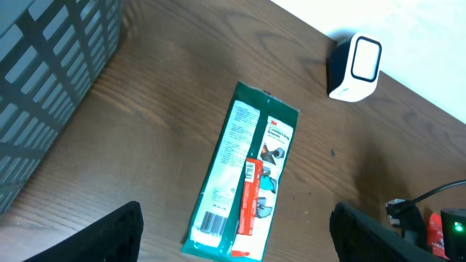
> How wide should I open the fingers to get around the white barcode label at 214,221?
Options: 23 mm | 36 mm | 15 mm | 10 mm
36 mm
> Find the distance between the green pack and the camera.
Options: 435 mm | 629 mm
435 mm
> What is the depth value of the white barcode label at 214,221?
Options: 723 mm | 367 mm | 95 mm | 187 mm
367 mm
